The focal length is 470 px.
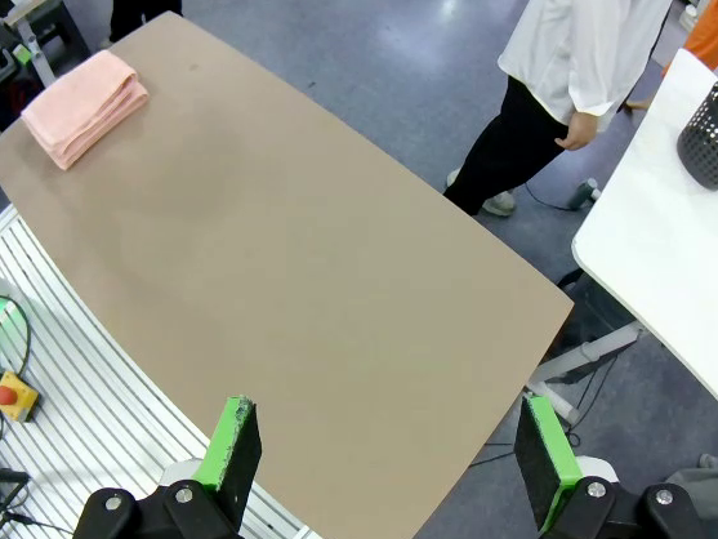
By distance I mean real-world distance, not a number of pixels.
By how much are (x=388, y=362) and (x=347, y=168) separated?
374 millimetres

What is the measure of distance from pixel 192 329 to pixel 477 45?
2.317 m

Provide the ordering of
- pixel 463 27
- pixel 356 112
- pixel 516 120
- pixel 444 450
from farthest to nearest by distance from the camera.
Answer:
pixel 463 27 → pixel 356 112 → pixel 516 120 → pixel 444 450

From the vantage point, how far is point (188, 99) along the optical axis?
90.4cm

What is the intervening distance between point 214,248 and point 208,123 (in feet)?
0.938

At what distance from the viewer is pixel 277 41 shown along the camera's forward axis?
219.6 cm

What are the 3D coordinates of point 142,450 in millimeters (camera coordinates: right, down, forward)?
(-405, 333, 759)

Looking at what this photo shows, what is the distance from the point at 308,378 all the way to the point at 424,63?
200.3 cm

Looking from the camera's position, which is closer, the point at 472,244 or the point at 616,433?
the point at 472,244

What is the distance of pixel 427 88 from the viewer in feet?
7.104

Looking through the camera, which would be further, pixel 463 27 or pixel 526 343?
pixel 463 27

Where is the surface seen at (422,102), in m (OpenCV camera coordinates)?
(0.298, -0.799, 2.121)

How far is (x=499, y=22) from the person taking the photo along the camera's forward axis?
8.160 feet

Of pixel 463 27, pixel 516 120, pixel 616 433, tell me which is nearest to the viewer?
pixel 516 120

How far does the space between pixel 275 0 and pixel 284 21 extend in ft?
0.717

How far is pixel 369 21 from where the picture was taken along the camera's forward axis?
233.3 cm

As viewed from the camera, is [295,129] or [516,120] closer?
[295,129]

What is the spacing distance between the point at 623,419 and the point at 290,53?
2.285 meters

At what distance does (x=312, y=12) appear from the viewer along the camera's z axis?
232.3cm

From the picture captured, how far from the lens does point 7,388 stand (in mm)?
679

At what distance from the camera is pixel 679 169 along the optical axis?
1.018 m

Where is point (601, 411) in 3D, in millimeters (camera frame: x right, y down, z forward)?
(972, 566, 1636)

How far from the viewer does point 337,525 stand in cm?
62.6
